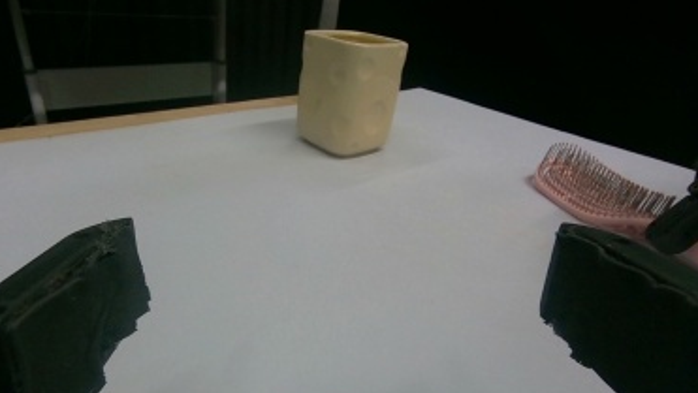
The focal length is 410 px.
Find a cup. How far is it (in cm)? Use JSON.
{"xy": [354, 61], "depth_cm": 36.2}
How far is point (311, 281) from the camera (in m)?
0.244
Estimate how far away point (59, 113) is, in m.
1.622
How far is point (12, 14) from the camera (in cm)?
134.2
